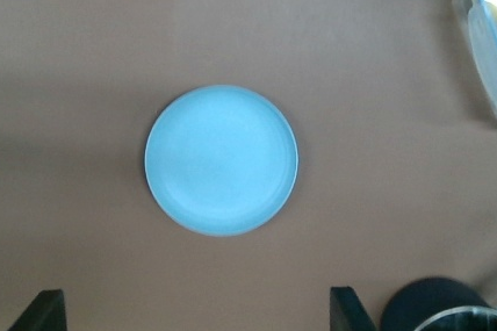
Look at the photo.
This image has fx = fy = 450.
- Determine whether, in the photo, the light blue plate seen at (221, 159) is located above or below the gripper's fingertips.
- Above.
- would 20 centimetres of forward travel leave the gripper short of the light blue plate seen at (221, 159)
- Yes.
